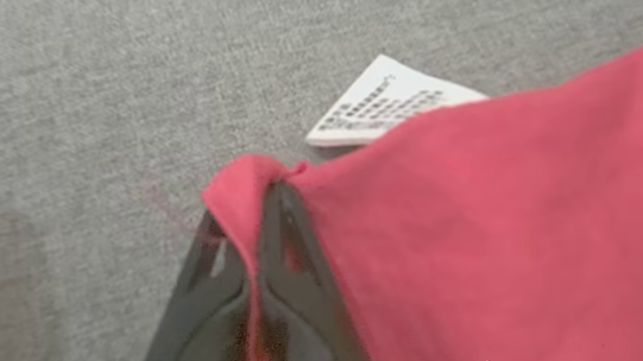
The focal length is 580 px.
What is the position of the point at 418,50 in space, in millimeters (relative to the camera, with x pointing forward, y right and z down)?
(121, 20, -27)

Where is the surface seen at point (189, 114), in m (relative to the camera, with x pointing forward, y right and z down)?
(0.114, -0.026, -0.013)

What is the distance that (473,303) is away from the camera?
102 millimetres

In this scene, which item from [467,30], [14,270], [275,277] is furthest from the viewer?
[467,30]

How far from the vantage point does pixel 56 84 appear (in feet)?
0.38

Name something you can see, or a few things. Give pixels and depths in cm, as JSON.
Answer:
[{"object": "white care label", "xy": [383, 101], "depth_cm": 11.5}]

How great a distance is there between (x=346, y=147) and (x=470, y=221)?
0.03 meters

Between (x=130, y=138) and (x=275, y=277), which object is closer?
(x=275, y=277)

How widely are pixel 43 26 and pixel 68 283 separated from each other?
0.190ft

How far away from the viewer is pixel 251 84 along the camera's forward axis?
11.7cm

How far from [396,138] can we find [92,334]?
0.214 ft

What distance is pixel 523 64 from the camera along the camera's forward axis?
0.395ft

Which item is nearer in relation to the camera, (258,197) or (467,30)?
(258,197)

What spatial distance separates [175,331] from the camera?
7.1 cm

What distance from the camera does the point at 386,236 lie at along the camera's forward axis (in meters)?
0.11

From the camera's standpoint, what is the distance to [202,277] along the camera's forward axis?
8.1 centimetres

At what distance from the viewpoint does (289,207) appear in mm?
95

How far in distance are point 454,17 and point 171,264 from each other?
0.251 feet
